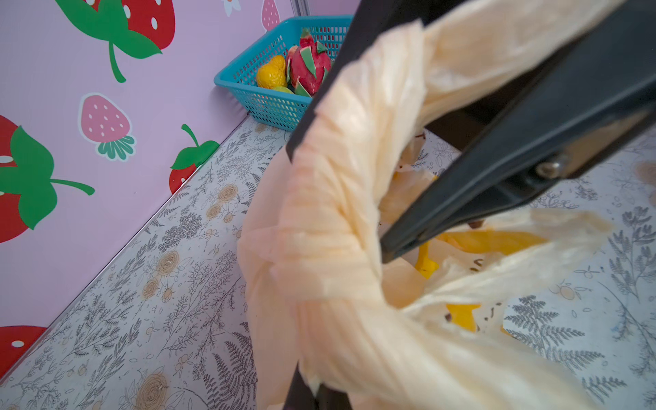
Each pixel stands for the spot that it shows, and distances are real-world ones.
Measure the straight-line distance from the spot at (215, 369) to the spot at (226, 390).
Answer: 2.7 cm
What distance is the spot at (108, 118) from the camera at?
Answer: 38.4 cm
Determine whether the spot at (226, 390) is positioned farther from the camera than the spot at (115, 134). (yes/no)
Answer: no
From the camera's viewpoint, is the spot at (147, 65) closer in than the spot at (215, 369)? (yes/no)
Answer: no
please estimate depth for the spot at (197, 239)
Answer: 39.2 cm
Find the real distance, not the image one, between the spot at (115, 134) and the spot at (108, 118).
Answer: 2.5 cm
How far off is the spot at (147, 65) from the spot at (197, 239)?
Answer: 30.4 cm
